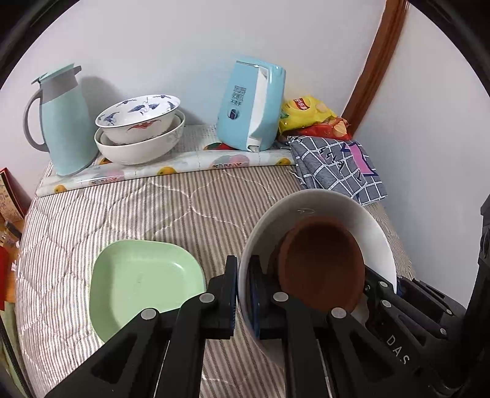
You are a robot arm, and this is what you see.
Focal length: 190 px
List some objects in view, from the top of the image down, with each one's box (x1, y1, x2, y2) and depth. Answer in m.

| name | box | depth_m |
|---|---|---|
| yellow chip bag | [279, 96, 337, 133] | 0.433 |
| red snack bag | [288, 117, 352, 141] | 0.419 |
| gray checkered cloth | [289, 136, 386, 205] | 0.405 |
| brown cup | [278, 216, 365, 313] | 0.119 |
| green square plate | [89, 240, 205, 342] | 0.204 |

